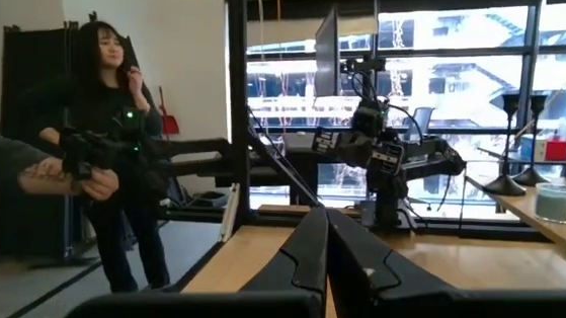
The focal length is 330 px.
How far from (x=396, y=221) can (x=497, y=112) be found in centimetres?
348.2

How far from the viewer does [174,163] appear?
2.931ft

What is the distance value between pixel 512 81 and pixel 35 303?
454.1cm

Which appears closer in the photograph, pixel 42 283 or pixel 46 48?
pixel 42 283

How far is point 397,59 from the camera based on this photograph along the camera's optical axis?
11.906 ft

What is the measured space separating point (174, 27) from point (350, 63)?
2.86 meters

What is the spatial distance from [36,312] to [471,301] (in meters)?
2.50

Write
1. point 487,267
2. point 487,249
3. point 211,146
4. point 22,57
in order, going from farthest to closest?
1. point 22,57
2. point 211,146
3. point 487,249
4. point 487,267

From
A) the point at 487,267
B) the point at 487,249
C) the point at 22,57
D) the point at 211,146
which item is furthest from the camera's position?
the point at 22,57

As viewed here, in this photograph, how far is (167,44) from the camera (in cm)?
369.3

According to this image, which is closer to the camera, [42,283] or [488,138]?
[42,283]

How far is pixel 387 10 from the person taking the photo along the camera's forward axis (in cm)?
355.3

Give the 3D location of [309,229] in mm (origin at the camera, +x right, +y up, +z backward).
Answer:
(7, -19, -86)

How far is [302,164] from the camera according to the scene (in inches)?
47.65

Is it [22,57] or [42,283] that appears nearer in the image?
[42,283]

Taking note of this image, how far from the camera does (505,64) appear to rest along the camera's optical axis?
3.41 metres

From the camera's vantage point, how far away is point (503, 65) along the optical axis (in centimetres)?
341.9

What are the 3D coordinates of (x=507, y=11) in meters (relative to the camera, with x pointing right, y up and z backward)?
(2.366, 1.551, -3.325)

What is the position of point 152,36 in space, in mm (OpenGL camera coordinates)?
(-1434, 1341, -3678)

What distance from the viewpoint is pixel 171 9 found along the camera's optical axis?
11.937 feet

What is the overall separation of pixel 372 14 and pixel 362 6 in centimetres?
13.5

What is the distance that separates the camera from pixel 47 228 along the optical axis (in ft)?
8.26

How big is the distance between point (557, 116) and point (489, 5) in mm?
1384
